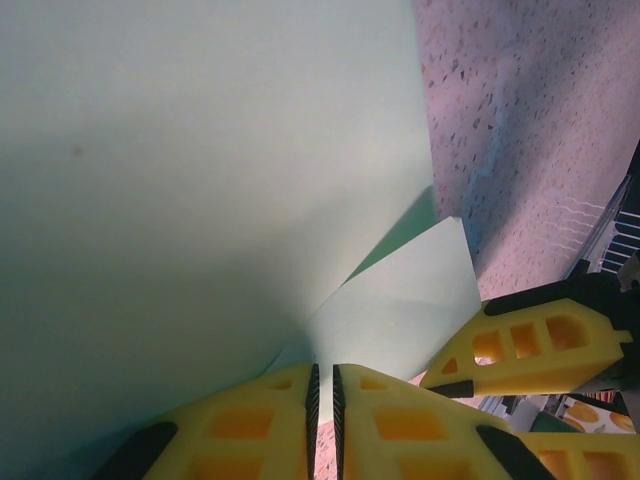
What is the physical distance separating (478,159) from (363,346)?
0.240 feet

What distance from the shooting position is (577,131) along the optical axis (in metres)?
0.223

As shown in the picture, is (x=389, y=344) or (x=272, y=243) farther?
(x=389, y=344)

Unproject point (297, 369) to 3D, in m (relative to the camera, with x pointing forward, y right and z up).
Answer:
(0.083, -0.005, -0.028)

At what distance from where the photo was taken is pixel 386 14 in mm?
74

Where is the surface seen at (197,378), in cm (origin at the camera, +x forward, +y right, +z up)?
(6.9, -2.2, -2.5)

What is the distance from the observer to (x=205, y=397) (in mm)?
71

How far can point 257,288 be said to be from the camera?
73 millimetres

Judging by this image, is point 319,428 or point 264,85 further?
point 319,428

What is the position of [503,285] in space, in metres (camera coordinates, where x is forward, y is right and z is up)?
(0.214, 0.102, -0.025)

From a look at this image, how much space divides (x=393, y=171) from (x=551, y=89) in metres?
0.114

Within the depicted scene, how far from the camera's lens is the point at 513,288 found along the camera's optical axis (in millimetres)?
236

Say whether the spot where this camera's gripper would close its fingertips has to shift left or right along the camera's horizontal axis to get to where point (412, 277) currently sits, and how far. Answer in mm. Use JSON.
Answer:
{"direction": "right", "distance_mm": 25}

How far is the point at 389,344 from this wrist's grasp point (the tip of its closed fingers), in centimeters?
2.9

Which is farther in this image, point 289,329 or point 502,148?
point 502,148

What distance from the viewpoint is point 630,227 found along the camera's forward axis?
591 millimetres

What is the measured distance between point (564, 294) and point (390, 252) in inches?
2.52

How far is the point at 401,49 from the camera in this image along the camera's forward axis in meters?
0.081

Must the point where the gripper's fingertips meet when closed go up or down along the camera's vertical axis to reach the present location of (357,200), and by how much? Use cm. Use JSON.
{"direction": "up", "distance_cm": 4.3}

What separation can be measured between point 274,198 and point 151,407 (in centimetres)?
4.1

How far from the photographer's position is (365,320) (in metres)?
0.102

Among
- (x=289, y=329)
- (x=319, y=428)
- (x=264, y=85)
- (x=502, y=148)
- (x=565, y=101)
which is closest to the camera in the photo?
(x=264, y=85)

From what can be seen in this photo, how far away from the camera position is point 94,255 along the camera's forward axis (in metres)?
0.049

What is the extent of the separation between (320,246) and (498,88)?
0.278ft

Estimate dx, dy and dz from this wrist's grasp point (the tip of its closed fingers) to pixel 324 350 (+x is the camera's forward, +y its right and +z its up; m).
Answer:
(0.002, 0.000, 0.007)

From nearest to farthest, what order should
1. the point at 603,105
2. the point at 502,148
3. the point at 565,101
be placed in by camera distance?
the point at 502,148
the point at 565,101
the point at 603,105
